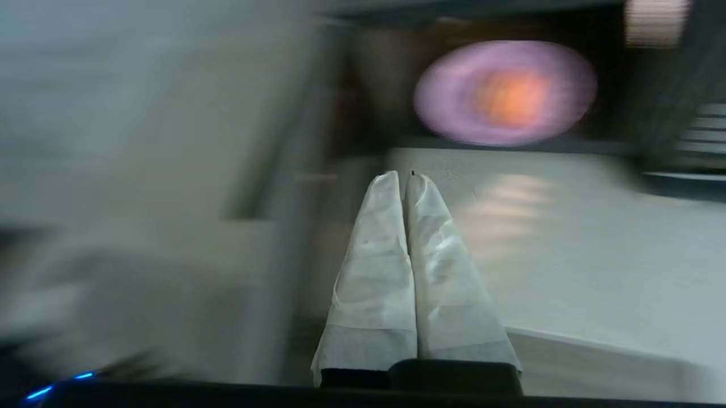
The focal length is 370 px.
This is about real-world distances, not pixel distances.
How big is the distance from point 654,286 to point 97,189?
3.486 ft

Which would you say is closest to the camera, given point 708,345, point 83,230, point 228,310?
point 708,345

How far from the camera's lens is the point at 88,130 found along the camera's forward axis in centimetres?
89.7

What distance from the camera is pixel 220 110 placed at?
84.2cm

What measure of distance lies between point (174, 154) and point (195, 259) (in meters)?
0.293

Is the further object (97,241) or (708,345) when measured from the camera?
(97,241)

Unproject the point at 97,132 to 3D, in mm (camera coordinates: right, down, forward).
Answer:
(-668, -182, 908)

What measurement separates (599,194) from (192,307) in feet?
2.100

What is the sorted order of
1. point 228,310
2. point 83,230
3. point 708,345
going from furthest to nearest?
point 83,230 → point 228,310 → point 708,345

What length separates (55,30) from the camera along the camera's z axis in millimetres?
875

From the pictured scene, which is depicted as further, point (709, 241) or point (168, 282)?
point (168, 282)

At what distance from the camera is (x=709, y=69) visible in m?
0.331

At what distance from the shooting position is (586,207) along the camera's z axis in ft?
1.568

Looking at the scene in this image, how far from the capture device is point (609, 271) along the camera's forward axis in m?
0.435

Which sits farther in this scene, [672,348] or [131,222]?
[131,222]

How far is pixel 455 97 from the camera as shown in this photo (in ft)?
1.920

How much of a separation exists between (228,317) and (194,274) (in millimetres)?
116

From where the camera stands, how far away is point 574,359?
1.343ft

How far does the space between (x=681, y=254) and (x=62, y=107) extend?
1.219m

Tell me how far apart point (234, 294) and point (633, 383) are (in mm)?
544

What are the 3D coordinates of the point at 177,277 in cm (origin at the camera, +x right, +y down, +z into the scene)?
(-33.1, 12.9, 64.7)

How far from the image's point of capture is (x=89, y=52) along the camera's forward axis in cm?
92.3

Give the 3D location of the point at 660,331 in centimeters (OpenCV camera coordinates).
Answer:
(32.3, 13.7, 39.4)
